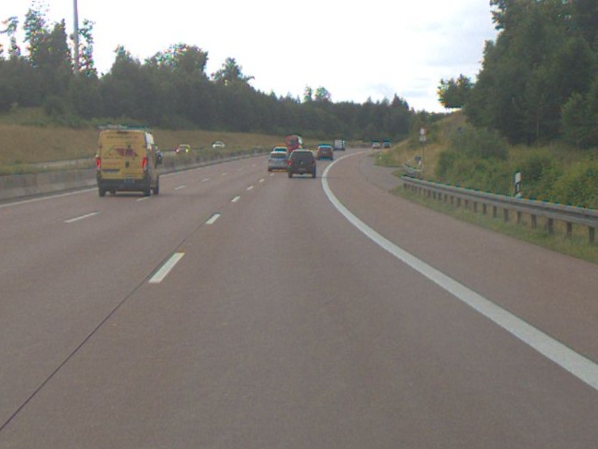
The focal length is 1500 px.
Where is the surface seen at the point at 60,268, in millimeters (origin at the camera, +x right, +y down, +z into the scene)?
(-3374, 590, 21220)

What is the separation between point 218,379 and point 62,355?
1.85 meters

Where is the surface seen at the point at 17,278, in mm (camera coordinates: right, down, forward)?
(-3609, 659, 19217)

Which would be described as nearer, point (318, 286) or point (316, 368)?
point (316, 368)

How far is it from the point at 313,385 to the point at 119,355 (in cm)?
208

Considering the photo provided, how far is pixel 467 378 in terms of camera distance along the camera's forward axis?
35.6 ft

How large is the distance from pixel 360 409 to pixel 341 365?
6.39 ft

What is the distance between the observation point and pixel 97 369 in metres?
11.0

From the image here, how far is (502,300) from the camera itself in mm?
17027

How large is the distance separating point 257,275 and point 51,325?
6710mm

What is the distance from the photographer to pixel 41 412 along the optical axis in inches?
365

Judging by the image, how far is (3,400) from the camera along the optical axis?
9631 mm

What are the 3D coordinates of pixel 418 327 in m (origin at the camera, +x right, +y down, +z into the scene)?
(1.13, 0.92, 14.17)

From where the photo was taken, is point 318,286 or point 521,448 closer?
point 521,448

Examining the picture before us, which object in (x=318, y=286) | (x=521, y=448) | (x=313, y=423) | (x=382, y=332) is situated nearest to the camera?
(x=521, y=448)

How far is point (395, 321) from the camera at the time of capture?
14.7m

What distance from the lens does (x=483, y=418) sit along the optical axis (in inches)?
356

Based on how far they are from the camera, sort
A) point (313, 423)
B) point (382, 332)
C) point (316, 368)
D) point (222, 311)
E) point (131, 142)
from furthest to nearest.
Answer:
point (131, 142)
point (222, 311)
point (382, 332)
point (316, 368)
point (313, 423)

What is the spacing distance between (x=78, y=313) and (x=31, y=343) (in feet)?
8.20

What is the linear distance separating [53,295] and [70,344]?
4475 millimetres

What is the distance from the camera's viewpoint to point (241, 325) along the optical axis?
14171mm

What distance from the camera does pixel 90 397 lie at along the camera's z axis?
9.75 meters

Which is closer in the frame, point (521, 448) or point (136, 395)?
point (521, 448)
